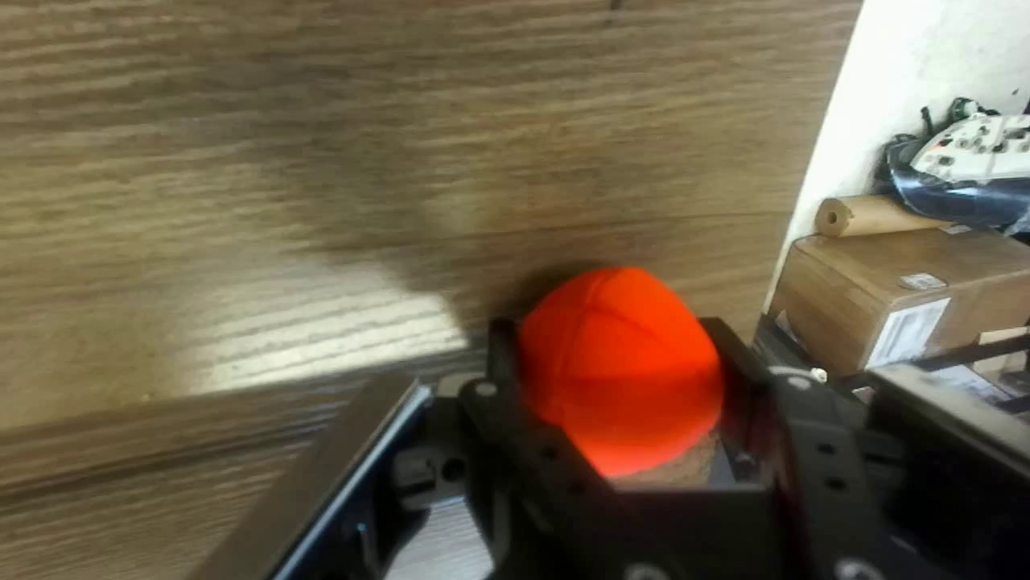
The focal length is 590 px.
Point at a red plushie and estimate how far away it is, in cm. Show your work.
Location: (624, 370)
Opposite edges: (550, 291), (689, 449)
Span in the image = sqrt((689 - 550)**2 + (449 - 291)**2) = 210 px
True span ~ 5.0 cm
Depth = focal length * true span / span in the image = 590 * 5.0 / 210 = 14.0 cm
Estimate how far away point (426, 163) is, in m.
0.132
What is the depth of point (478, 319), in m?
0.161
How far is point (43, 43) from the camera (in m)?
0.100
